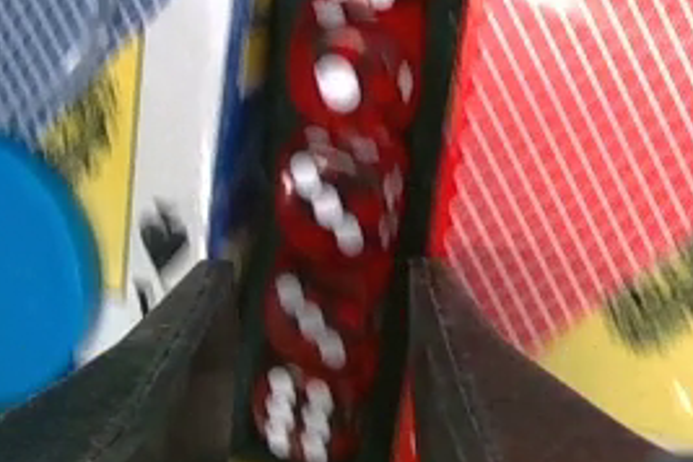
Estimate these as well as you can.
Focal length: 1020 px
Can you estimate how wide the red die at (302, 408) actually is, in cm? 1.8 cm
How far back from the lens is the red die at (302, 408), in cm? 16.7 cm
